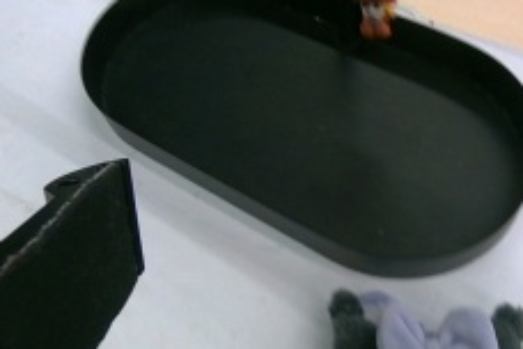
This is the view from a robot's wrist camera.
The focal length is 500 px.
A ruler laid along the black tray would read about 297 mm.
